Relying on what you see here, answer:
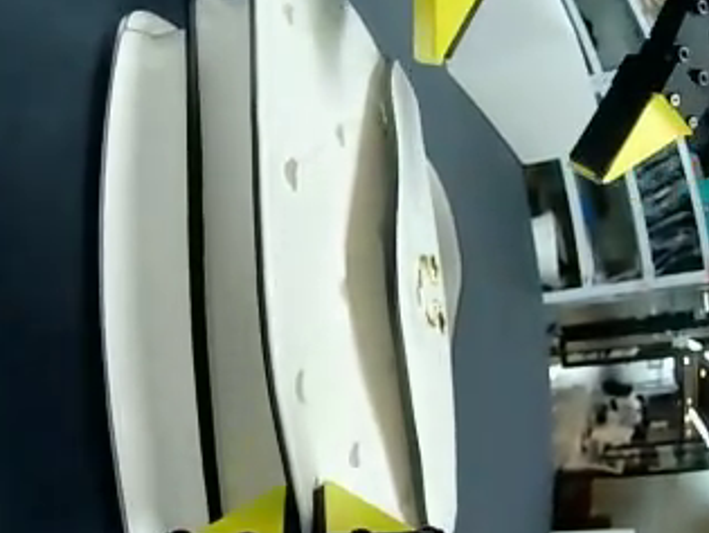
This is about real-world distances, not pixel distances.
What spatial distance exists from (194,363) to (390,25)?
0.327 metres

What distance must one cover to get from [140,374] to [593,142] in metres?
0.156

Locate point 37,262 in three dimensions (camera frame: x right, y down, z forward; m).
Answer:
(-0.082, -0.003, 0.104)

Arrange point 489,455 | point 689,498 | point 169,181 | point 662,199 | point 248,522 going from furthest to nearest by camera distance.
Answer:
1. point 689,498
2. point 662,199
3. point 489,455
4. point 169,181
5. point 248,522

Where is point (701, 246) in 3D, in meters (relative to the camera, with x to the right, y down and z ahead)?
(1.806, -0.146, 1.994)

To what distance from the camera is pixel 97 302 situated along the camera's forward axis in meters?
0.118

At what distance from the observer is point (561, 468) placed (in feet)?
11.004

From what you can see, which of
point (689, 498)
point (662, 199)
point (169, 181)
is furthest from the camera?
point (689, 498)

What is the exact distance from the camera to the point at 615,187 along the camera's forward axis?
237.1 cm

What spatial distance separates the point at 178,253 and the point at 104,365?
0.129ft

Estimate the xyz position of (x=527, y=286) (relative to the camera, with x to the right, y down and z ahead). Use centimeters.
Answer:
(22.9, 2.3, 60.0)

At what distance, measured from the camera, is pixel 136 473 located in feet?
0.372

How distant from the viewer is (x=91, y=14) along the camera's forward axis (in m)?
0.127

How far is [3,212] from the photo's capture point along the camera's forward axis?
9.8cm

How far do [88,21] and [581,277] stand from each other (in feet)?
8.317

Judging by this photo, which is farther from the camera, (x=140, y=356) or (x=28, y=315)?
(x=140, y=356)

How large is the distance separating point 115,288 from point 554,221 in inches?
102.15

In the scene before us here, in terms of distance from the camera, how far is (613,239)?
233.2 centimetres

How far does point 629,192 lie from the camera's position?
7.444 ft

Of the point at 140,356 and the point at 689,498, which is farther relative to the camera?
the point at 689,498

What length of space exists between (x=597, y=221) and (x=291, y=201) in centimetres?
267.6

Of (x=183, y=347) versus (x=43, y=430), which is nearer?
(x=43, y=430)

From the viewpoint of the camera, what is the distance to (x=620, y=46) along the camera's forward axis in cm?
256.3
